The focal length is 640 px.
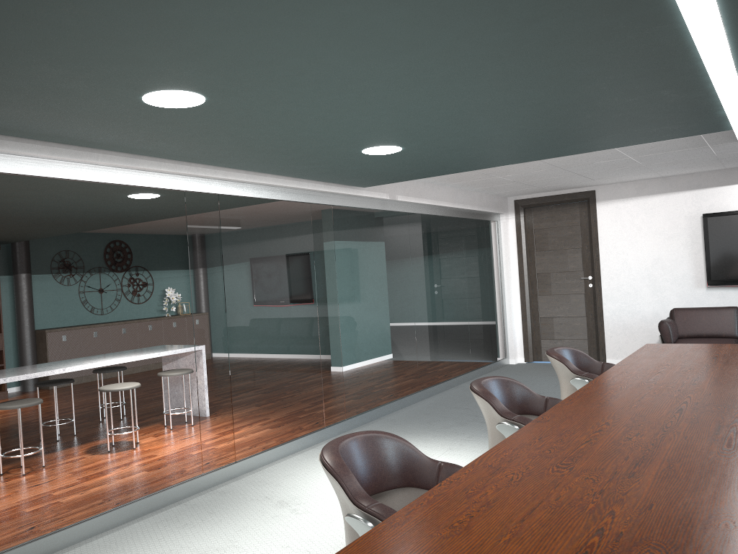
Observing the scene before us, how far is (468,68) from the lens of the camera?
243 cm

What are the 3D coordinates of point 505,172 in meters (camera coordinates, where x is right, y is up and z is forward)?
(1.34, 1.02, 6.26)

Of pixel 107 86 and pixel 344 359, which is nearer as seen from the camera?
pixel 107 86

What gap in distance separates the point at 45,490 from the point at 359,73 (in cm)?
350

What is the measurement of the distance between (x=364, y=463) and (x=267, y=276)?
2732 mm

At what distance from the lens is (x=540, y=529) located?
4.46 feet

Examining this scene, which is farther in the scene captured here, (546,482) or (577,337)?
(577,337)

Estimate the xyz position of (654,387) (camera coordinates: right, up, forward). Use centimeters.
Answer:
(124, -48, 276)

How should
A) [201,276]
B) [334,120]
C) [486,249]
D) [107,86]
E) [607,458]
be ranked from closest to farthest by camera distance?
[607,458], [107,86], [334,120], [201,276], [486,249]

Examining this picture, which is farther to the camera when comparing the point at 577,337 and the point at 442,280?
the point at 577,337

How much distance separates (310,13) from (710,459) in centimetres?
167

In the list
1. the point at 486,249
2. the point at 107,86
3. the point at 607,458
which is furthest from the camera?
the point at 486,249

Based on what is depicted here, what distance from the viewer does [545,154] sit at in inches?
175

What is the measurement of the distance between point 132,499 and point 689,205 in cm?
648

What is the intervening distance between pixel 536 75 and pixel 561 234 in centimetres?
583

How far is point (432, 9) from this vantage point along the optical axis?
1.86m

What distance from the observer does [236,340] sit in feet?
14.2

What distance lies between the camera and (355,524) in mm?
1735

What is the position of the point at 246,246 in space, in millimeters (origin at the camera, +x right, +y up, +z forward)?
(-850, 213, 4446)

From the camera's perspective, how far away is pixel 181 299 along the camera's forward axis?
36.3 feet

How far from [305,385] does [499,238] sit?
4.28 meters

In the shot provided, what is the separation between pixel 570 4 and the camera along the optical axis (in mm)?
1898

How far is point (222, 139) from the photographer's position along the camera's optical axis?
335cm
